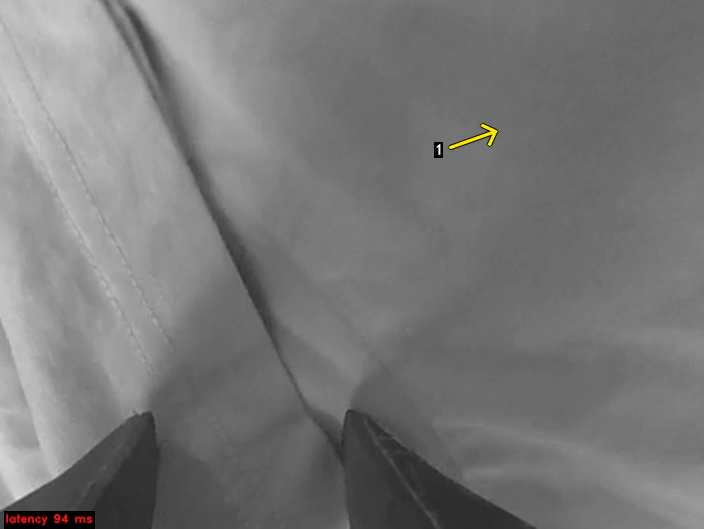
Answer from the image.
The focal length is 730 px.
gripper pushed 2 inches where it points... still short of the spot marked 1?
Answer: no
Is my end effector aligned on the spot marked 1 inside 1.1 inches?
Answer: no
